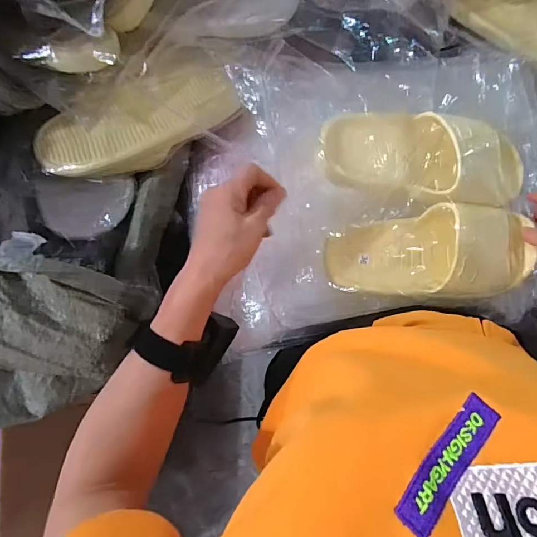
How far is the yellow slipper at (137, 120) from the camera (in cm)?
48.1
